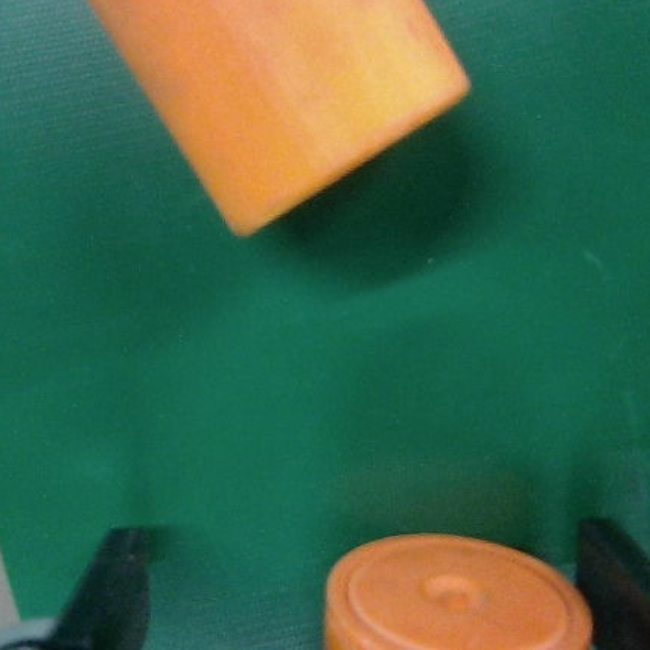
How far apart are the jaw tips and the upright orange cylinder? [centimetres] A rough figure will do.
4 centimeters
